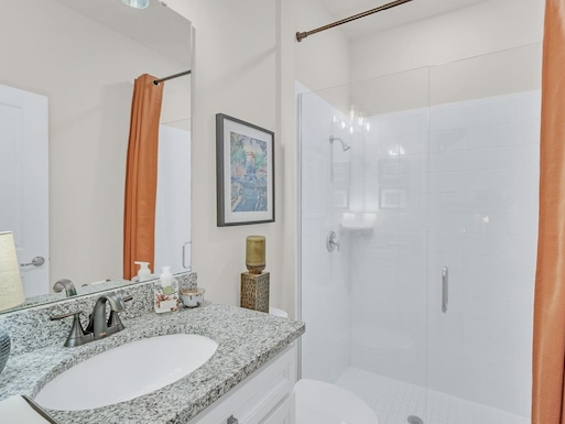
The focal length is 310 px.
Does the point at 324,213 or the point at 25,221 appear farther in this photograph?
the point at 324,213

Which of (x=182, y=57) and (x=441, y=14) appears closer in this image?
(x=182, y=57)

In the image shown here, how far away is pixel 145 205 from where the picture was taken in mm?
1141

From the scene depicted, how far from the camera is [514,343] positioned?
184 cm

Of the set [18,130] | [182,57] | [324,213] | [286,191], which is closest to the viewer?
[18,130]

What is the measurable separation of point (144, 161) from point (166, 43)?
0.44 metres

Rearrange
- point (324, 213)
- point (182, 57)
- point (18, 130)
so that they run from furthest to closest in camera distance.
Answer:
point (324, 213) > point (182, 57) > point (18, 130)

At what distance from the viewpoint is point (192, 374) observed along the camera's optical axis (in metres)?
0.69

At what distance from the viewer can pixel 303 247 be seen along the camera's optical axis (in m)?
1.99

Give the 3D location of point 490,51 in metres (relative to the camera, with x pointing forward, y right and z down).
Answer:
(2.05, 1.40, -1.08)

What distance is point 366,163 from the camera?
216cm

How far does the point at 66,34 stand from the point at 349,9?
76.6 inches

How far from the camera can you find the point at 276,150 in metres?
1.77

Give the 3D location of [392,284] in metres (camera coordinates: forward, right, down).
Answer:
(2.11, 0.76, 0.50)

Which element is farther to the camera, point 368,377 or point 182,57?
point 368,377

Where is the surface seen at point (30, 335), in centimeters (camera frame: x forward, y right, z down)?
(82, -63, 31)

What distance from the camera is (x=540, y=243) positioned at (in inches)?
45.0

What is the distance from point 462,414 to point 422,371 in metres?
0.30

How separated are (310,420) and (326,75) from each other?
2097mm

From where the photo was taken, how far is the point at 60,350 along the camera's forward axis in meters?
0.82

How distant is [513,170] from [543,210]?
84cm

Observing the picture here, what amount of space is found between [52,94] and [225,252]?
83 centimetres

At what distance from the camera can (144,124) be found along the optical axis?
1127 mm
